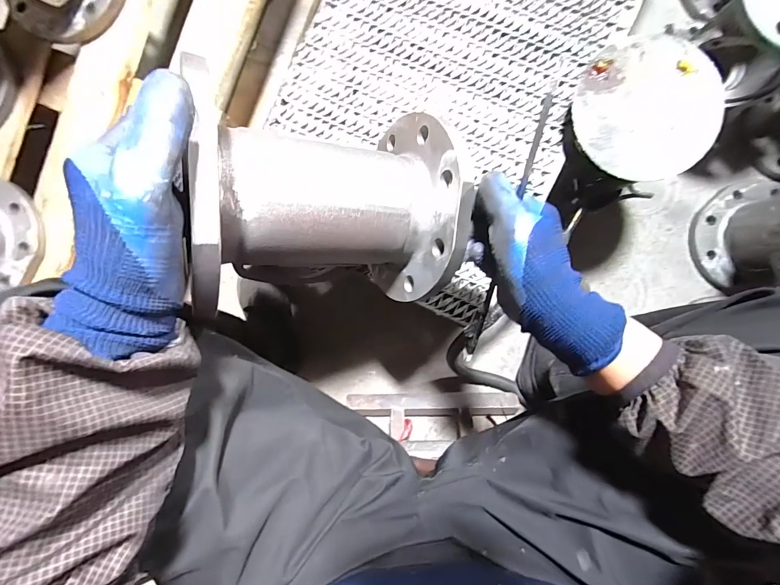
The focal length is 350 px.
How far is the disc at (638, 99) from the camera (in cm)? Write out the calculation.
Edges: (569, 108), (724, 108)
Actual size ≈ 18.1 cm
Apparent size = 724 - 569 = 155 px
Distance = focal length · actual size / apparent size = 350 · 18.1 / 155 = 40.9 cm
